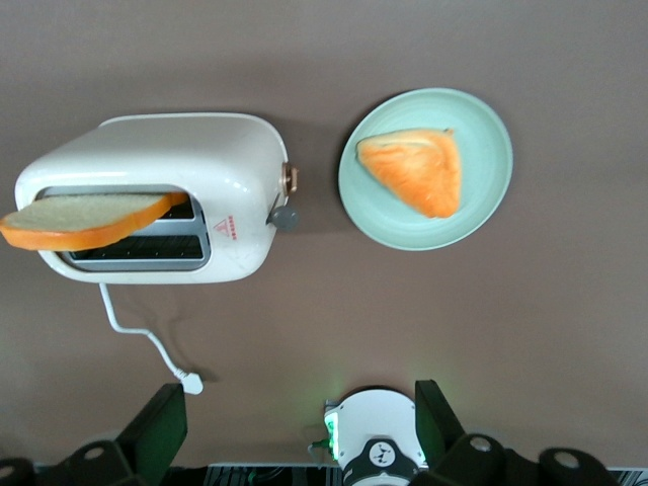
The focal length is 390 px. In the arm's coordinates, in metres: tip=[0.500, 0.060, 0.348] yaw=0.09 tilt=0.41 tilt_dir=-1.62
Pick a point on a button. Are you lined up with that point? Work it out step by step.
Button: pixel (285, 216)
Going straight down, the gripper lands at: (337, 135)
Offset right in the picture ~ -0.042 m
Offset up in the picture ~ -0.032 m
Picture right, in the arm's axes = (cos(yaw), sin(yaw)) = (cos(0.09), sin(0.09)) = (0.996, 0.090)
Picture up, in the arm's axes = (-sin(yaw), cos(yaw)) = (-0.090, 0.996)
Move = offset right * picture right + offset up * picture up = -0.042 * (0.996, 0.090) + (-0.032) * (-0.090, 0.996) = (-0.039, -0.036) m
New position = tip + move = (0.500, 0.060) + (-0.039, -0.036) = (0.461, 0.024) m
Length of the move = sqrt((-0.039)**2 + (-0.036)**2) = 0.053 m
Lined up (within 0.02 m)? 0.053 >= 0.02, so no
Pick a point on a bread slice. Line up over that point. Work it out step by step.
Bread slice: pixel (87, 218)
Going straight down, the gripper lands at: (337, 135)
Offset right in the picture ~ -0.177 m
Offset up in the picture ~ -0.002 m
Picture right, in the arm's axes = (cos(yaw), sin(yaw)) = (cos(0.09), sin(0.09)) = (0.996, 0.090)
Picture up, in the arm's axes = (-sin(yaw), cos(yaw)) = (-0.090, 0.996)
Move = offset right * picture right + offset up * picture up = -0.177 * (0.996, 0.090) + (-0.002) * (-0.090, 0.996) = (-0.176, -0.018) m
New position = tip + move = (0.500, 0.060) + (-0.176, -0.018) = (0.324, 0.042) m
Length of the move = sqrt((-0.176)**2 + (-0.018)**2) = 0.177 m
Lined up to begin with (within 0.02 m)? 0.177 >= 0.02, so no
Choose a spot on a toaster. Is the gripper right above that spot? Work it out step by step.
Toaster: pixel (192, 152)
Going straight down, the gripper lands at: (337, 135)
Offset right in the picture ~ -0.117 m
Offset up in the picture ~ 0.026 m (measured parallel to the ground, though from here the point appears below the landing spot)
Picture right, in the arm's axes = (cos(yaw), sin(yaw)) = (cos(0.09), sin(0.09)) = (0.996, 0.090)
Picture up, in the arm's axes = (-sin(yaw), cos(yaw)) = (-0.090, 0.996)
Move = offset right * picture right + offset up * picture up = -0.117 * (0.996, 0.090) + 0.026 * (-0.090, 0.996) = (-0.119, 0.015) m
New position = tip + move = (0.500, 0.060) + (-0.119, 0.015) = (0.381, 0.075) m
Length of the move = sqrt((-0.119)**2 + 0.015**2) = 0.120 m
Lined up (within 0.02 m)? 0.120 >= 0.02, so no
